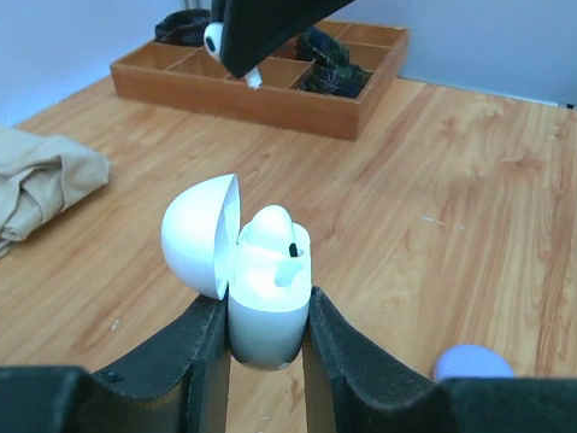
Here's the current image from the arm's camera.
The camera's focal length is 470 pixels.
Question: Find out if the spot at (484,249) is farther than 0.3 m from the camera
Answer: Yes

